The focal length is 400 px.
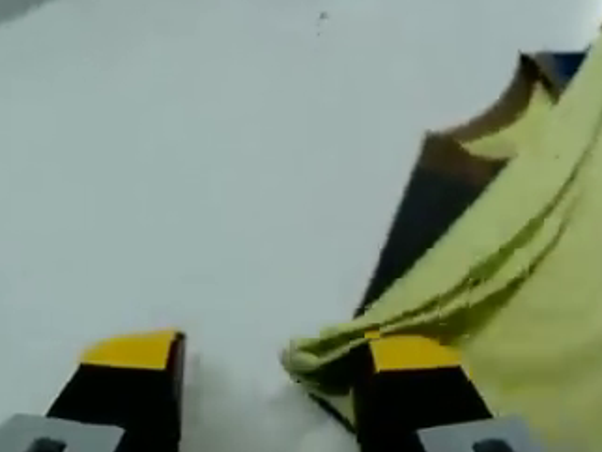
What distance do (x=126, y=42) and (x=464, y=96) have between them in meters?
0.32

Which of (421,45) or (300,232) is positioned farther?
(421,45)

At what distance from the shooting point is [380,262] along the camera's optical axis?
0.16 metres

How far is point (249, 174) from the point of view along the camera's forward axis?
0.673 feet

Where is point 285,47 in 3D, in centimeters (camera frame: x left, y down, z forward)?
(1.2, -14.2, 29.7)

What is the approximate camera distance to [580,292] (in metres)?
0.14

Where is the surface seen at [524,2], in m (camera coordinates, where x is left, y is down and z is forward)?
(-0.263, -0.238, 0.348)

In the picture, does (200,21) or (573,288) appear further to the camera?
(200,21)

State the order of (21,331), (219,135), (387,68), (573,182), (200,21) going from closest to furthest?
(21,331) < (573,182) < (219,135) < (387,68) < (200,21)

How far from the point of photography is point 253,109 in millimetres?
244

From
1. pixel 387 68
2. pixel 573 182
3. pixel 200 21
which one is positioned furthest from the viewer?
pixel 200 21

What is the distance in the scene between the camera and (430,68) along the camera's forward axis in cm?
26.1

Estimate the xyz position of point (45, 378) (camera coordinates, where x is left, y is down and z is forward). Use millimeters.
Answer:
(103, 69, 134)

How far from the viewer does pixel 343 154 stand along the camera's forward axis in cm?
21.0

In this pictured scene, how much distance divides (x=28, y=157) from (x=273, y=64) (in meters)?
0.20

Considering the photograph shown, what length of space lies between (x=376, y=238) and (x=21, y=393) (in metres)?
0.17

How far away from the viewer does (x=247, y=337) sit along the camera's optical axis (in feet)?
0.49

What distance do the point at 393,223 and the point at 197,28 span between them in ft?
0.95

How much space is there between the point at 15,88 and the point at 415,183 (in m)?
0.38

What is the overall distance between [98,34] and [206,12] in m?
0.13

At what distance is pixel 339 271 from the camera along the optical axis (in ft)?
0.54

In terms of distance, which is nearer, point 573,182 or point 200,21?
point 573,182

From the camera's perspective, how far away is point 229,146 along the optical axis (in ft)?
0.73
